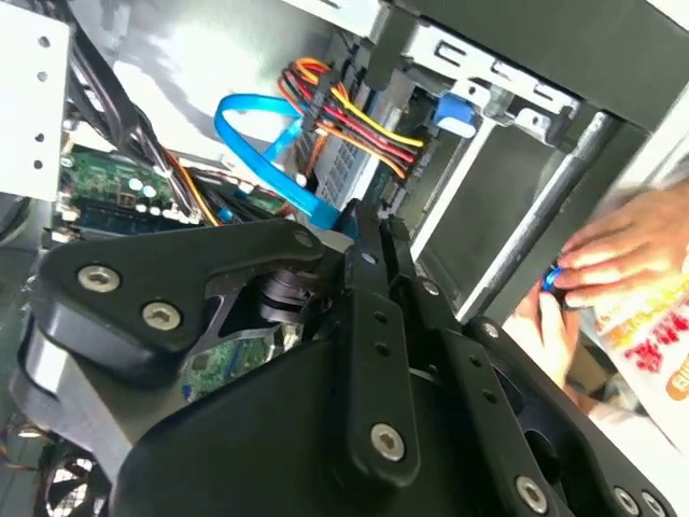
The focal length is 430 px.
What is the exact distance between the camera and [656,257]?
1.316 ft

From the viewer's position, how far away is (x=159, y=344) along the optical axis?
65 mm

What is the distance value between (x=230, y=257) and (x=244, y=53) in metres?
0.24

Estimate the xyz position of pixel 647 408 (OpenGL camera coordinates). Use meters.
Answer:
(0.461, -0.230, -0.638)

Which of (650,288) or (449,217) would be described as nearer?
(449,217)

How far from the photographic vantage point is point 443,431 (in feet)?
0.26

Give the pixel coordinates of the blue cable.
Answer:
[264,134]

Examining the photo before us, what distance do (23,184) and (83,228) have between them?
0.509 ft

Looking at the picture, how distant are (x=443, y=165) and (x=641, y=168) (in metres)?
0.35

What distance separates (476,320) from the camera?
122 millimetres

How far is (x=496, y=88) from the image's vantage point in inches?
6.89

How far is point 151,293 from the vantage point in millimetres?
72

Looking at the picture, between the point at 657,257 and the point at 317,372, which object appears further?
the point at 657,257

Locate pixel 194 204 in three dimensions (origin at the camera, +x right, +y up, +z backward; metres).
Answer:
(-0.092, 0.033, -0.266)

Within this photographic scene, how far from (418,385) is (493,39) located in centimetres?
12.1

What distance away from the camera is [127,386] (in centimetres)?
6.5

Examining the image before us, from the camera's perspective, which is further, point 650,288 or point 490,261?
point 650,288

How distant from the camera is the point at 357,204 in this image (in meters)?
0.15
